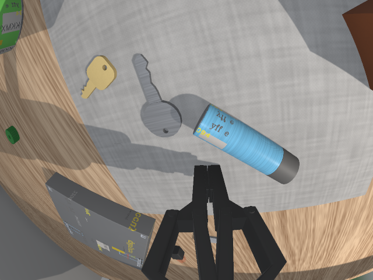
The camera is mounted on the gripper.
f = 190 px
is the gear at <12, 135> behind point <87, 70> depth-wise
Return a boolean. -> true
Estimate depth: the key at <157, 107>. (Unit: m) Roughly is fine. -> 0.12
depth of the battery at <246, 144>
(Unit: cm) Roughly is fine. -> 10
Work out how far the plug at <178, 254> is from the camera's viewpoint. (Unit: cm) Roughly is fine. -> 22
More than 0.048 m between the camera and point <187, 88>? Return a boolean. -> true
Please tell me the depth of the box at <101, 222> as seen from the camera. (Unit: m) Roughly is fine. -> 0.19
